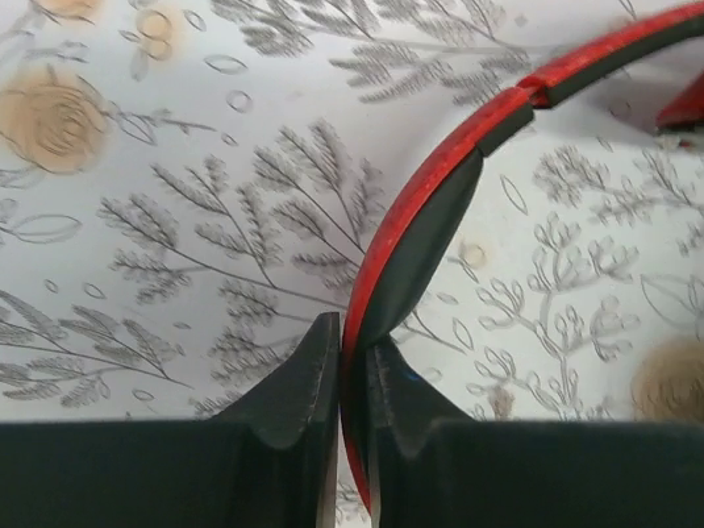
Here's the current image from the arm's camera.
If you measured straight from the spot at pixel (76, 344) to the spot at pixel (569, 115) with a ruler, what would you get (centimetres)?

Between the spot at pixel (76, 344) and the spot at pixel (569, 115), the distance is 17.1 cm.

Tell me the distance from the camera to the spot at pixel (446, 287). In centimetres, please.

The spot at pixel (446, 287) appears at a camera distance of 16.6 cm.

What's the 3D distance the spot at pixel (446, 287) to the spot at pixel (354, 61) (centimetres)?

The Euclidean distance from the spot at pixel (446, 287) to the spot at pixel (354, 61) measures 7.5 cm.

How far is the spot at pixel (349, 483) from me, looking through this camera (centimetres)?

In camera coordinates, the spot at pixel (349, 483) has a depth of 17.5 cm.

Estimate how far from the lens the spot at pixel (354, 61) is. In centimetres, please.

The scene depth at the spot at pixel (354, 61) is 15.4 cm.

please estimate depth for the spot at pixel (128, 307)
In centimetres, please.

The z-distance from the camera to the spot at pixel (128, 307) is 16.4 cm.

